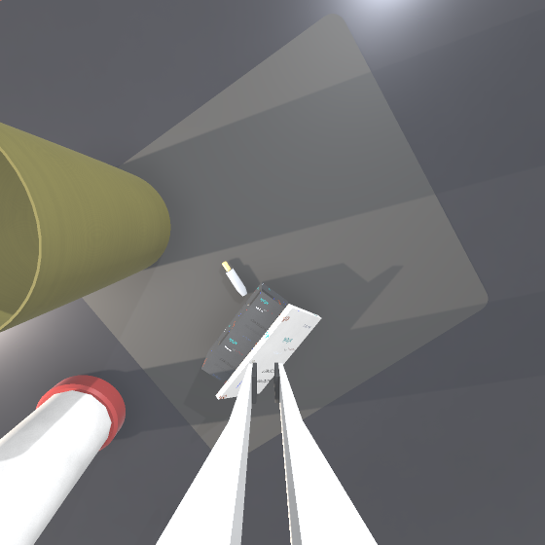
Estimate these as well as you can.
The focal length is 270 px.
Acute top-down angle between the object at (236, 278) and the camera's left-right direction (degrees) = 59
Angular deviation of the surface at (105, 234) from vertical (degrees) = 0
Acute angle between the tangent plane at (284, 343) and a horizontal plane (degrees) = 46
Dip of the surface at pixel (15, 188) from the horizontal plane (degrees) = 89
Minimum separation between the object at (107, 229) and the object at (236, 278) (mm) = 61
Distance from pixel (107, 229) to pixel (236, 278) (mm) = 144
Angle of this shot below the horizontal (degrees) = 79
